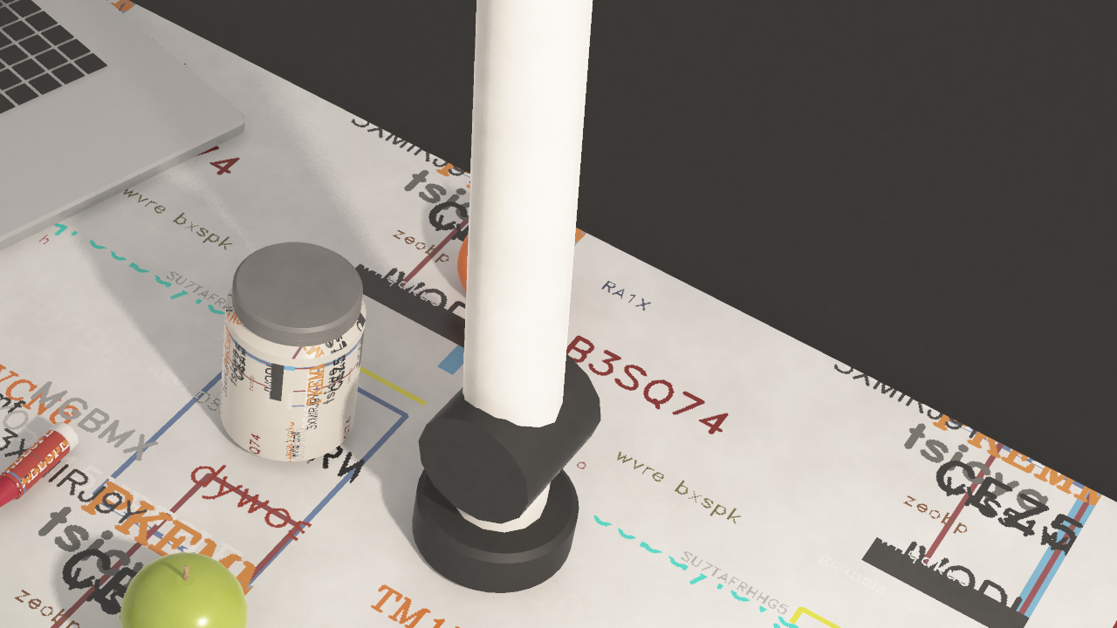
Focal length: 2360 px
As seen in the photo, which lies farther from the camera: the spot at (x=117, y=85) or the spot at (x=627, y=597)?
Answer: The spot at (x=117, y=85).
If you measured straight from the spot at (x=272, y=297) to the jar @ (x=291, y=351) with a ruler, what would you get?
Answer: About 0.03 metres.
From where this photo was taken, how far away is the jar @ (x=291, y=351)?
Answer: About 1.34 metres.
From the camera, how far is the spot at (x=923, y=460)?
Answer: About 1.48 metres.
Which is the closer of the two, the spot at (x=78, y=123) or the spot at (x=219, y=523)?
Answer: The spot at (x=219, y=523).
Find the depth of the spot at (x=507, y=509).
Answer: About 1.31 metres.
